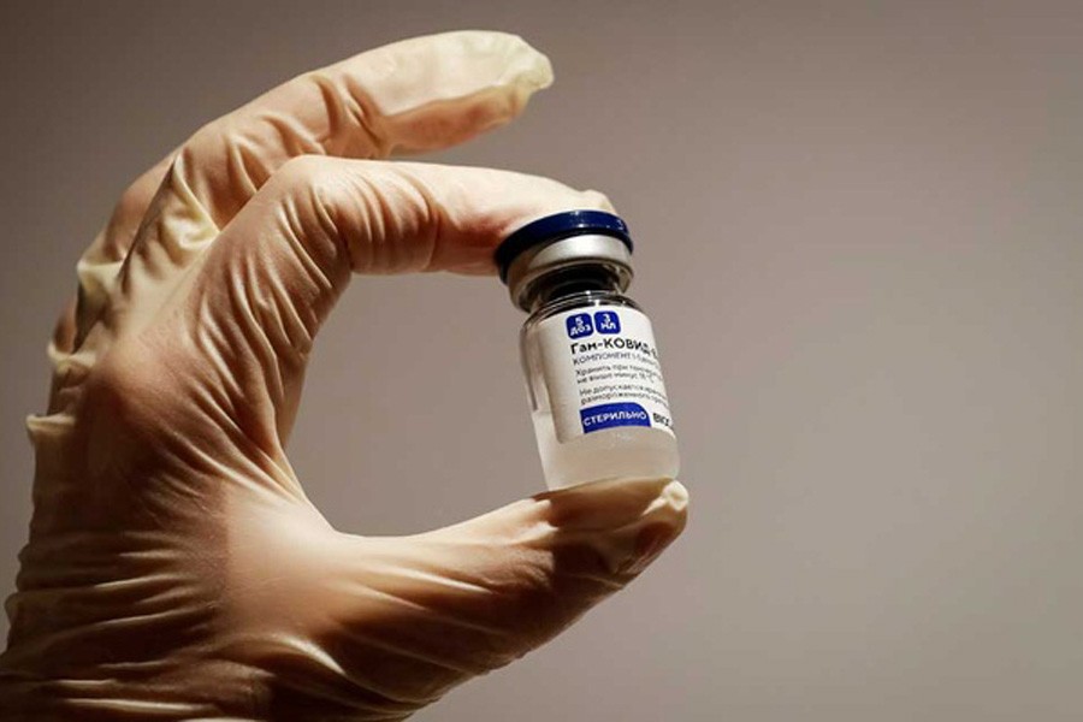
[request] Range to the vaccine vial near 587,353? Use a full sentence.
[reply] In this image, the depth of the vaccine vial near 587,353 is roughly 25.8 cm.
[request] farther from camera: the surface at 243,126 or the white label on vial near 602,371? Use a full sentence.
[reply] Of the surface at 243,126 and the white label on vial near 602,371, the one with the larger depth is the surface at 243,126.
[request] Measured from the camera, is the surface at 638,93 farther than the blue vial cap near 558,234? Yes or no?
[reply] yes
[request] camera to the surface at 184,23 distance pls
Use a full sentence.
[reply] Looking through the camera, the surface at 184,23 is about 40.2 cm away.
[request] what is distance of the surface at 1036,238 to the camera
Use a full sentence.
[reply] The distance from the camera to the surface at 1036,238 is 39.2 cm.
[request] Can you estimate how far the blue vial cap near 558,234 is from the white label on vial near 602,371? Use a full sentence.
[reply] The white label on vial near 602,371 and the blue vial cap near 558,234 sit about 2.6 cm from each other.
